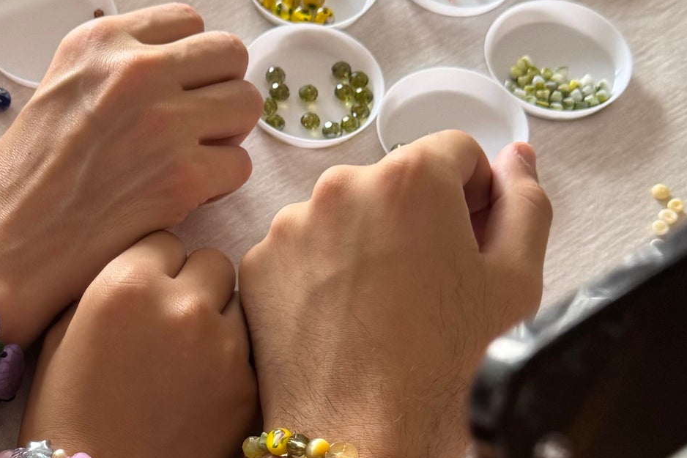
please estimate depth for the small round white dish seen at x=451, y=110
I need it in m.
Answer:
Approximately 0.659 meters.
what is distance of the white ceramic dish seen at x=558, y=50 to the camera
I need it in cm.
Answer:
Somewhere near 67.5 centimeters.
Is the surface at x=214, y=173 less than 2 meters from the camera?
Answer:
yes
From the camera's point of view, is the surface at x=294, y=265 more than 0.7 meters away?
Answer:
no
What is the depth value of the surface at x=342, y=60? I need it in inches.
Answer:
About 26.3 inches.
